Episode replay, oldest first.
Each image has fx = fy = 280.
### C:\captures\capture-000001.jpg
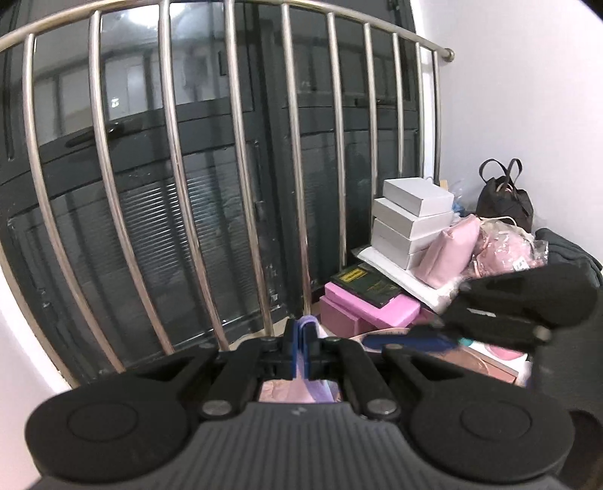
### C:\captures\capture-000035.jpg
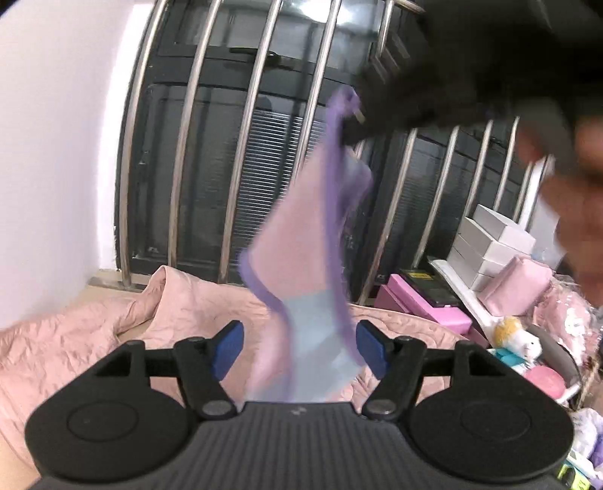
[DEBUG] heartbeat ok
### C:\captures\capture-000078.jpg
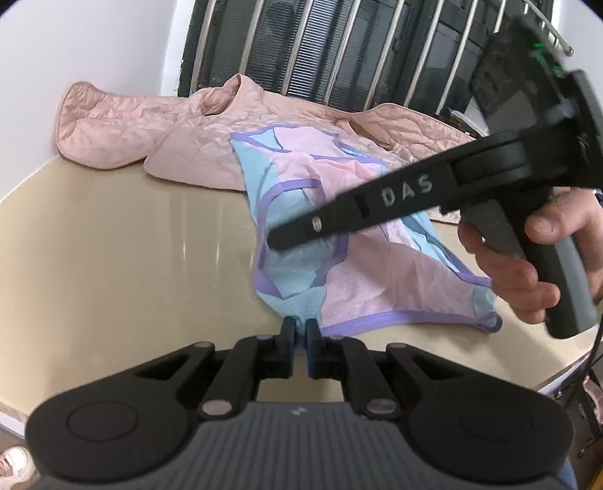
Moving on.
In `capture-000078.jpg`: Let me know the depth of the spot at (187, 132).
37.2 cm
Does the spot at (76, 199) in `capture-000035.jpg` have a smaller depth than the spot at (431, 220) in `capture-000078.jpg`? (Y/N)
N
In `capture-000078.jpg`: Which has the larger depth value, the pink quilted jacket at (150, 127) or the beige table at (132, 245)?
the pink quilted jacket
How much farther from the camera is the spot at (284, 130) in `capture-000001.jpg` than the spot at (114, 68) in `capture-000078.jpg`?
22.3 cm
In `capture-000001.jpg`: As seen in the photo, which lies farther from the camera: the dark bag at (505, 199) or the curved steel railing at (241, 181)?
the dark bag
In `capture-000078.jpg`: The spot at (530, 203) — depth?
9.9 cm
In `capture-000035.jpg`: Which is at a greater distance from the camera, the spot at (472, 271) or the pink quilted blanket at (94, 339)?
the spot at (472, 271)
